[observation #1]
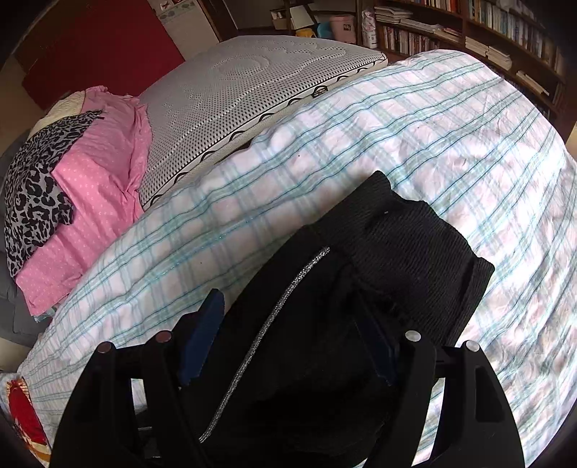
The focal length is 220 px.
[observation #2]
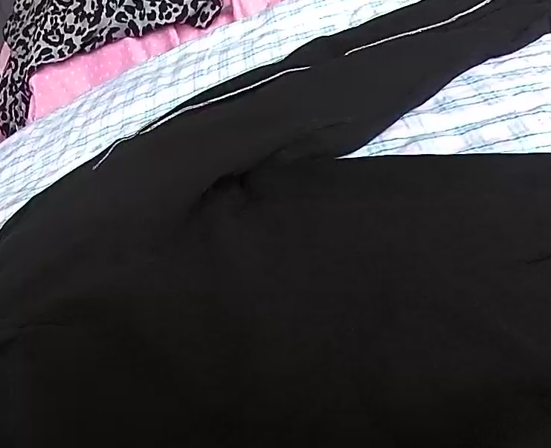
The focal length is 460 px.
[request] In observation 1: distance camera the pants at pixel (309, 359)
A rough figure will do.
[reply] approximately 10cm
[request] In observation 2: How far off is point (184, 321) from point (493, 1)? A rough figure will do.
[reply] approximately 46cm
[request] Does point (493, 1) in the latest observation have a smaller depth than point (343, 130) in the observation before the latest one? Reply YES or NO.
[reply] NO
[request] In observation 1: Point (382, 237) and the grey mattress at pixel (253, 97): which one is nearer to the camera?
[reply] point (382, 237)
